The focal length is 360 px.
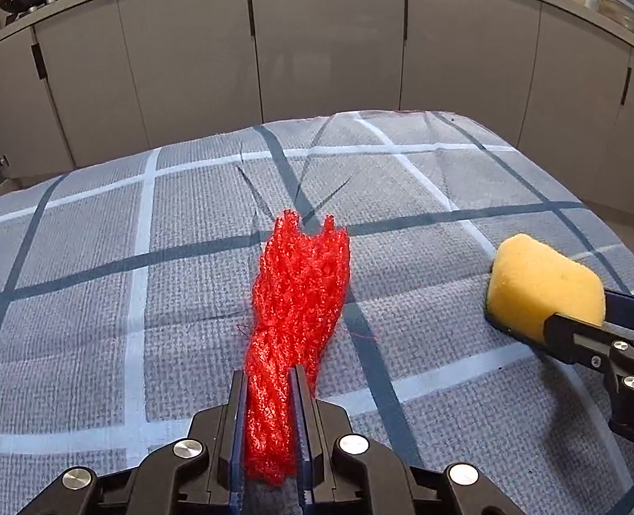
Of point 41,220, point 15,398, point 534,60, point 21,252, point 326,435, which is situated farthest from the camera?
point 534,60

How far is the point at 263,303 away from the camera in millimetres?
136

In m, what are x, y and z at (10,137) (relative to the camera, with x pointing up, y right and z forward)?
(0.571, -1.296, 1.097)

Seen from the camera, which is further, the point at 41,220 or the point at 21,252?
the point at 41,220

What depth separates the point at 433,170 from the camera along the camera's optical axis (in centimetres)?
28.8

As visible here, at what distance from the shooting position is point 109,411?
126mm

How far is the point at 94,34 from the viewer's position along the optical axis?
0.864 metres

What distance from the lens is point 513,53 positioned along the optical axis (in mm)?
847

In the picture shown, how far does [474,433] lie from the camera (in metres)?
0.130

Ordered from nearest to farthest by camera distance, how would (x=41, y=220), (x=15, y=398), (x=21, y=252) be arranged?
(x=15, y=398) < (x=21, y=252) < (x=41, y=220)

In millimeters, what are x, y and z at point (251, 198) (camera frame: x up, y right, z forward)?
(40, -43, 239)

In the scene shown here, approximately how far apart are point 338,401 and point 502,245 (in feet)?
0.404

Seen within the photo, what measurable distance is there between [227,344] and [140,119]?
1.211m

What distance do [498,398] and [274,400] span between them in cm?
10.5

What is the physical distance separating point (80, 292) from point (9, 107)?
152.5 centimetres

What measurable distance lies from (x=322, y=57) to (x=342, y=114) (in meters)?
0.724

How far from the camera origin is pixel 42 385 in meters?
0.131

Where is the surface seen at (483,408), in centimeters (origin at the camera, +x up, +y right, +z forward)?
(-6.4, 7.6, 13.8)

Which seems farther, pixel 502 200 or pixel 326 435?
pixel 502 200

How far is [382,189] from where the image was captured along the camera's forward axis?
25.8cm

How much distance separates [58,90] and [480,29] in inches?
56.09

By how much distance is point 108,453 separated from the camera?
0.368 feet
